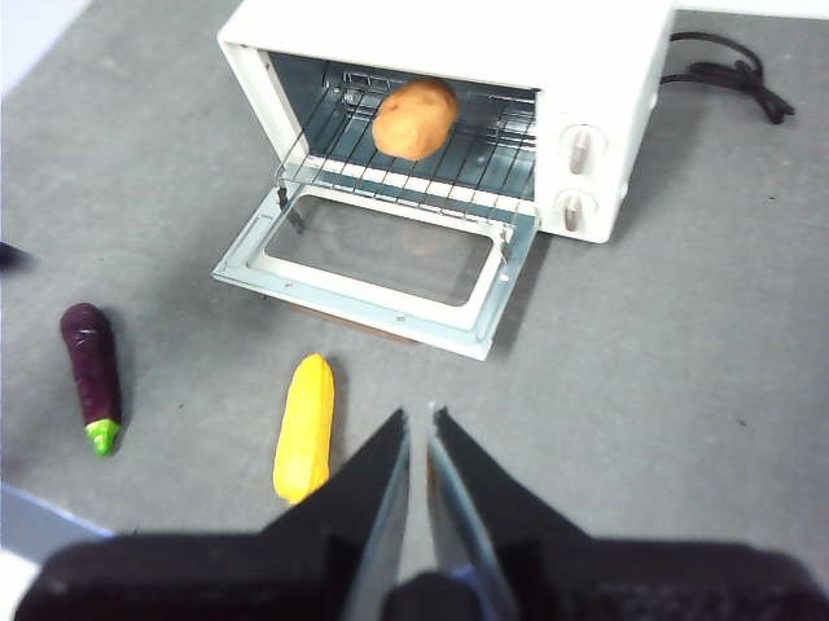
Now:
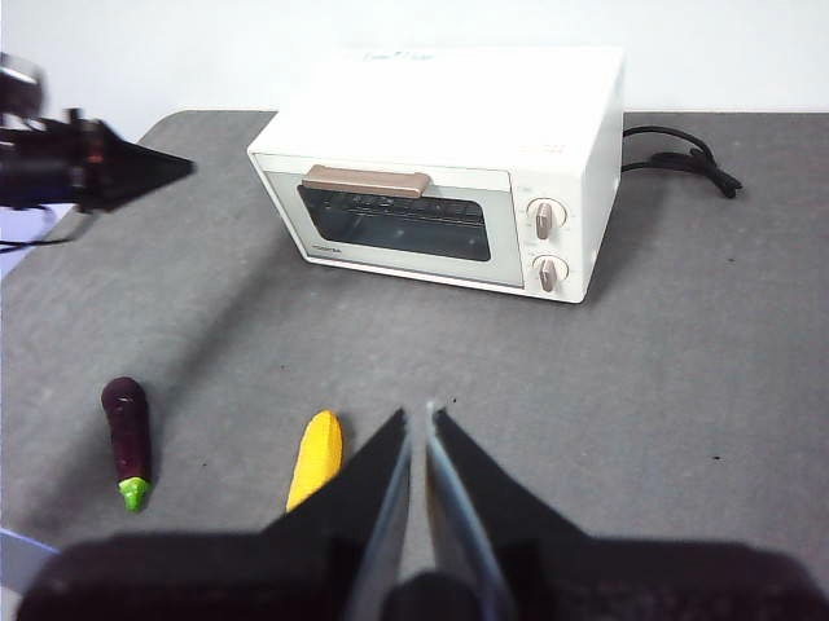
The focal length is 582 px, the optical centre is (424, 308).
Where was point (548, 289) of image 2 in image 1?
[572, 228]
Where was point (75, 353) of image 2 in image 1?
[27, 270]
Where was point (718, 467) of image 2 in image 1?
[743, 434]
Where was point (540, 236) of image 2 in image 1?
[573, 169]
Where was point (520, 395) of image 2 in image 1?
[531, 344]
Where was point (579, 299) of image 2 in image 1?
[604, 239]
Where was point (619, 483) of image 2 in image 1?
[636, 447]
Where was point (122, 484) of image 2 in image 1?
[90, 427]
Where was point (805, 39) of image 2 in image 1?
out of view
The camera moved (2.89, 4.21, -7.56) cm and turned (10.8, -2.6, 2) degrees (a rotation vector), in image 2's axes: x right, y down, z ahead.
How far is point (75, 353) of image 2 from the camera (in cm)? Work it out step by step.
Same point in image 1: (27, 270)
Lens distortion: small
Corrected for the turn = (27, 270) rotated by (-10.8, 2.6, -2) degrees = (63, 393)
Shift in y = 393 - 353 = 40 px
Pixels from centre = 393 - 308 = 85 px
Depth = (focal length · move down - pixels from centre · move ahead) / shift = (582 · 4.21 - 85 · (-7.56)) / 40 = (2450.22 - (-642.6)) / 40 = 3092.82 / 40 = 77.3 cm
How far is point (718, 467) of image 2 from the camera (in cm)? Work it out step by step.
Same point in image 1: (743, 434)
Lens distortion: small
Corrected for the turn = (743, 434) rotated by (-10.8, 2.6, -2) degrees = (806, 548)
Shift in x = 806 - 718 = 88 px
Pixels from centre = 806 - 424 = 382 px
Depth = (focal length · move right - pixels from centre · move ahead) / shift = (582 · 2.89 - 382 · (-7.56)) / 88 = (1681.98 - (-2887.92)) / 88 = 4569.9 / 88 = 51.9 cm
